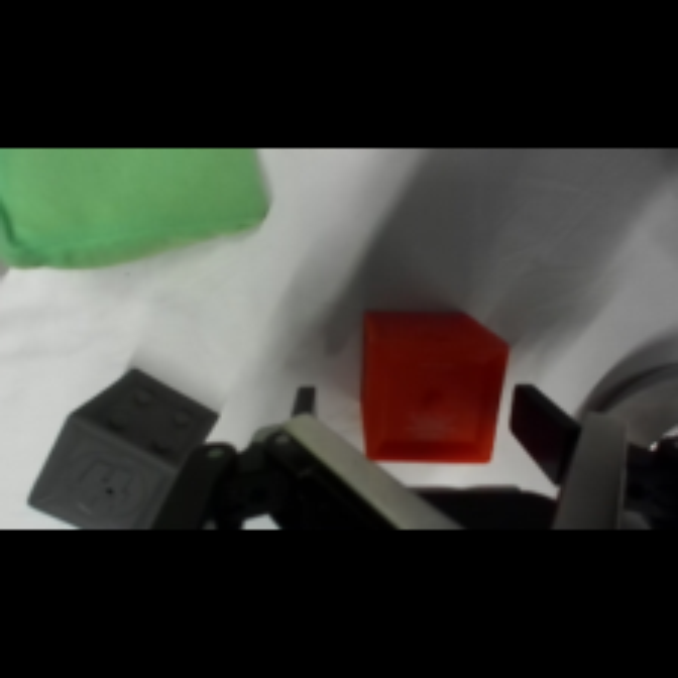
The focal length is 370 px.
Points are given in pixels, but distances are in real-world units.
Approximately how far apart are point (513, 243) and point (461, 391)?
0.085 metres

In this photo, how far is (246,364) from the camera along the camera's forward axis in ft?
0.676

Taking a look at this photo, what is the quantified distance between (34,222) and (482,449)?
0.620 feet

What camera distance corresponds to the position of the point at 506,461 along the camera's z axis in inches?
8.81

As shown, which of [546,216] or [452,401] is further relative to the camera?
[546,216]

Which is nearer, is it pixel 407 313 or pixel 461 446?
pixel 461 446

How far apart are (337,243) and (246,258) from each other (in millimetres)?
47

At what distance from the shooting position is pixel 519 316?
0.644 feet

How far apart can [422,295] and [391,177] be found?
0.197 feet

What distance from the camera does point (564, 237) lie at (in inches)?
7.24

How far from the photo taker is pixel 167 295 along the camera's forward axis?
19.4 cm

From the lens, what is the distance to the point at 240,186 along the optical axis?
6.26 inches

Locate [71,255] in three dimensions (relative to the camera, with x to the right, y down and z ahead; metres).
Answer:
(-0.094, -0.031, 0.128)

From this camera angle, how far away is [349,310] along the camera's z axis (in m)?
0.196

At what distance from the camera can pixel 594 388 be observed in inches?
8.22

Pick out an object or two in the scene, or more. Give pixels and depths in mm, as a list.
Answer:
- red cube (431,382): 154 mm
- silver bowl (655,398): 193 mm

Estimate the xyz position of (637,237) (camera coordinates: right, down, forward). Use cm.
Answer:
(14.9, -5.3, 18.3)
